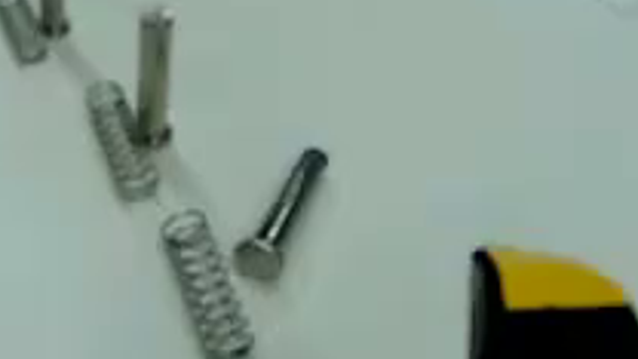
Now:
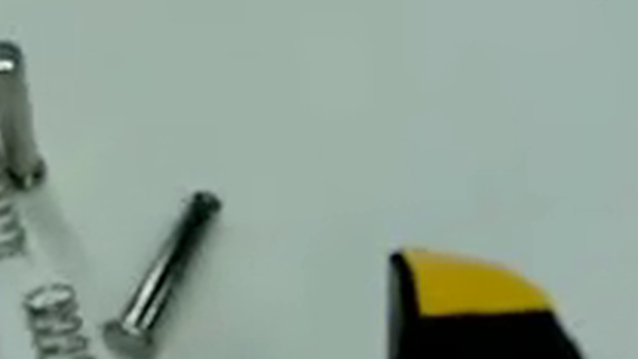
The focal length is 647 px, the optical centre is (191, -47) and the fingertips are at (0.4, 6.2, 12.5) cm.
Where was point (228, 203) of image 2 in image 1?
[331, 161]
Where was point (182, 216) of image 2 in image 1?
[299, 163]
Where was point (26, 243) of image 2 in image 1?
[157, 189]
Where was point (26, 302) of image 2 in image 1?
[164, 234]
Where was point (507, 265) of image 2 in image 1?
[586, 262]
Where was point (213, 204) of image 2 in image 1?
[322, 158]
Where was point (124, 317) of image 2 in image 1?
[259, 237]
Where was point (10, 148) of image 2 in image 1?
[144, 112]
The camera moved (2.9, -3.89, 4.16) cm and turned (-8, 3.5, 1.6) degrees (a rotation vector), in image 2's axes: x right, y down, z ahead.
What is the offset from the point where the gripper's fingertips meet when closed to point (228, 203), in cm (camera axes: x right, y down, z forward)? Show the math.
Match in image 1: (331, 161)
Lens distortion: noticeable, but triangulation still works here
Without the rotation = (331, 161) rotated by (8, -3.5, -1.6) degrees = (290, 60)
Parallax in y = 60 - 203 = -143 px
Pixels from centre = 60 - (-47) = 107 px
Depth = (focal length × move down - pixels from centre × move ahead) / parallax = (647 × (-3.89) - 107 × 4.16) / (-143) = (-2516.83 - 445.12) / (-143) = -2961.95 / (-143) = 20.7 cm
Right of the camera ≈ 1.2 cm
Down from the camera ≈ 8.5 cm
From the fingertips = (right, down, depth) - fingertips = (1.2, 8.5, 20.7) - (0.4, 6.2, 12.5) = (0.8, 2.3, 8.2) cm
Between the fingers? no
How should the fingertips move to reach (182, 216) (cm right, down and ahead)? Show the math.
Match in image 1: (299, 163)
Lens distortion: noticeable, but triangulation still works here
Without the rotation = (299, 163) rotated by (8, -3.5, -1.6) degrees = (260, 63)
Parallax in y = 63 - 216 = -153 px
Pixels from centre = 63 - (-47) = 110 px
Depth = (focal length × move down - pixels from centre × move ahead) / parallax = (647 × (-3.89) - 110 × 4.16) / (-153) = (-2516.83 - 457.6) / (-153) = -2974.43 / (-153) = 19.4 cm
Right of the camera ≈ -0.3 cm
Down from the camera ≈ 8.4 cm
From the fingertips = (right, down, depth) - fingertips = (-0.3, 8.4, 19.4) - (0.4, 6.2, 12.5) = (-0.7, 2.2, 6.9) cm
Between the fingers? no
